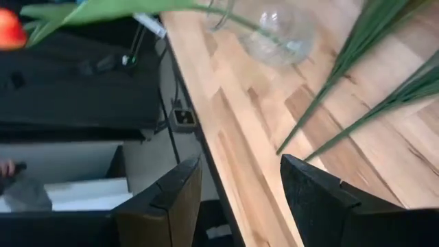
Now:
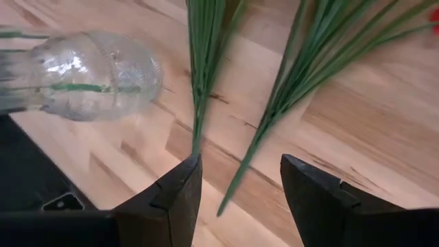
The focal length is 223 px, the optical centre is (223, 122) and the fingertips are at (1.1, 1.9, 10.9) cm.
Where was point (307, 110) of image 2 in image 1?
[425, 108]
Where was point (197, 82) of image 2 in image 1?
[342, 62]
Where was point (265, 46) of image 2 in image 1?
[412, 51]
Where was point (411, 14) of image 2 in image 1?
out of view
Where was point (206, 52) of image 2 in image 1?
[362, 41]
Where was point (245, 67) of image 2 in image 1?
[385, 62]
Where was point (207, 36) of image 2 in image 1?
[370, 30]
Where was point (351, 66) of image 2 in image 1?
out of view
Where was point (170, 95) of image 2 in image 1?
[309, 65]
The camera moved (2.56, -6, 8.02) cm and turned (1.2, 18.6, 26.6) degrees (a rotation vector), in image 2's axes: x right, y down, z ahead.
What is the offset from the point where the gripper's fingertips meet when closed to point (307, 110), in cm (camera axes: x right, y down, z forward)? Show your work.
Match in image 1: (425, 108)
Lens distortion: small
Corrected for the turn = (425, 108) rotated by (-1.2, -18.6, -26.6) degrees = (302, 57)
Disparity in y = 57 - 110 = -53 px
Pixels from centre = 57 - 122 = -65 px
Depth = (focal length × move down - pixels from centre × move ahead) / disparity = (223 × (-6) - (-65) × 8.02) / (-53) = (-1338 - (-521.3)) / (-53) = -816.7 / (-53) = 15.4 cm
Right of the camera = (x - centre x) × depth / focal length = (307 - 223) × 15.4 / 223 = 5.8 cm
Down from the camera = (y - centre y) × depth / focal length = (110 - 122) × 15.4 / 223 = -0.8 cm
From the fingertips = (right, down, depth) - fingertips = (5.8, -0.8, 15.4) - (1.1, 1.9, 10.9) = (4.7, -2.7, 4.5) cm
Between the fingers? no
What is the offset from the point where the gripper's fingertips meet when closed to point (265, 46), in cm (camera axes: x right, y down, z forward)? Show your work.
Match in image 1: (412, 51)
Lens distortion: small, but the point shifts too little to triangulate reliably
Depth by eye ≈ 15.7 cm
Right of the camera = (x - centre x) × depth / focal length = (265 - 223) × 15.7 / 223 = 3.0 cm
Down from the camera = (y - centre y) × depth / focal length = (46 - 122) × 15.7 / 223 = -5.4 cm
From the fingertips = (right, down, depth) - fingertips = (3.0, -5.4, 15.7) - (1.1, 1.9, 10.9) = (1.9, -7.3, 4.8) cm
Between the fingers? no
